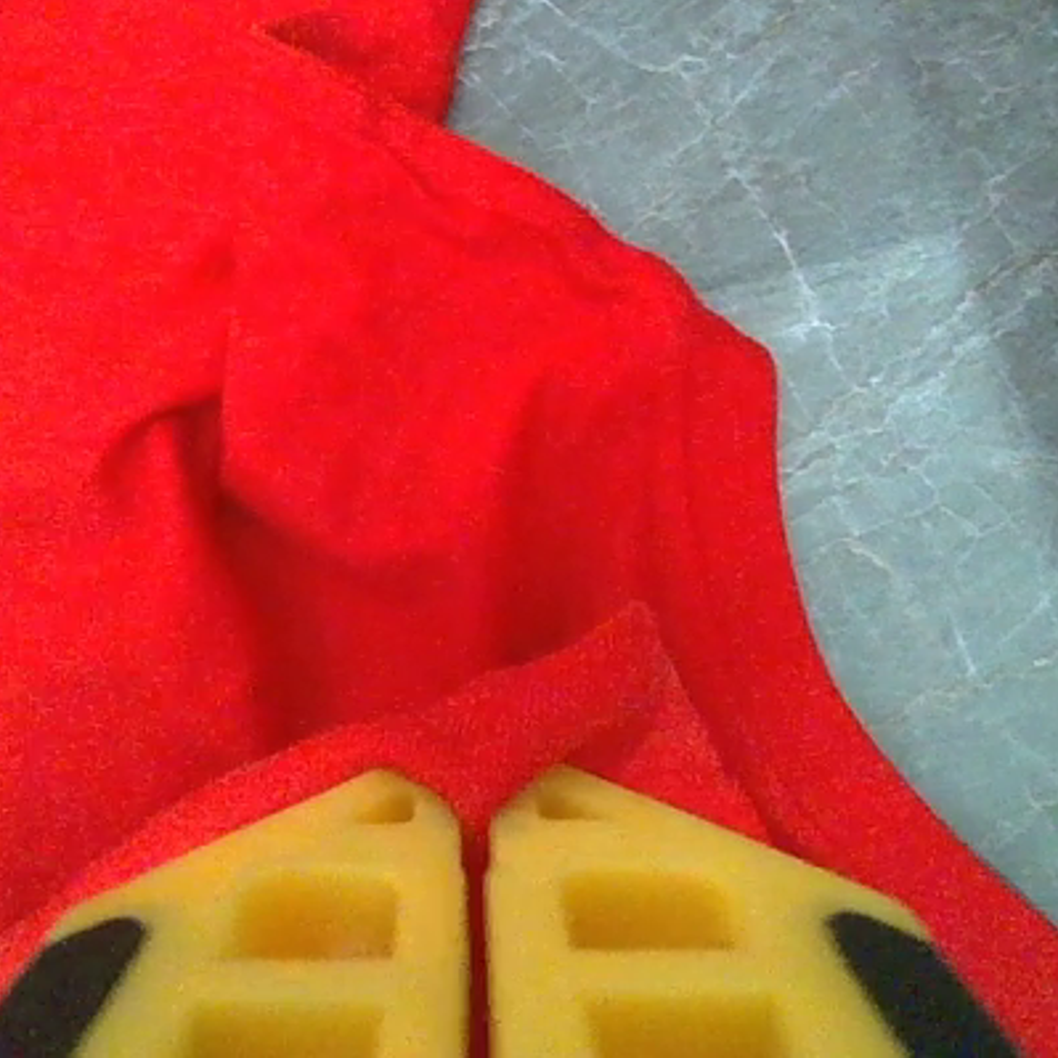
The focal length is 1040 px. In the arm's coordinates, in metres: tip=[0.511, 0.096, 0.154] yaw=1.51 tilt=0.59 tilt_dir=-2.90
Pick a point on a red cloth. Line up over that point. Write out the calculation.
Red cloth: pixel (147, 446)
Where the gripper would land: (602, 646)
Offset right in the picture ≈ -0.095 m
Offset up in the picture ≈ 0.041 m
Picture right, in the arm's axes = (cos(yaw), sin(yaw)) = (cos(1.51), sin(1.51)) = (0.061, 0.998)
Picture up, in the arm's axes = (-sin(yaw), cos(yaw)) = (-0.998, 0.061)
Move = offset right × picture right + offset up × picture up = -0.095 × (0.061, 0.998) + 0.041 × (-0.998, 0.061) = (-0.047, -0.092) m
Target = tip + move = (0.511, 0.096) + (-0.047, -0.092) = (0.464, 0.004) m
Distance to move = √((-0.047)² + (-0.092)²) = 0.103 m
Lined up to begin with (within 0.02 m)? 0.103 ≥ 0.02, so no
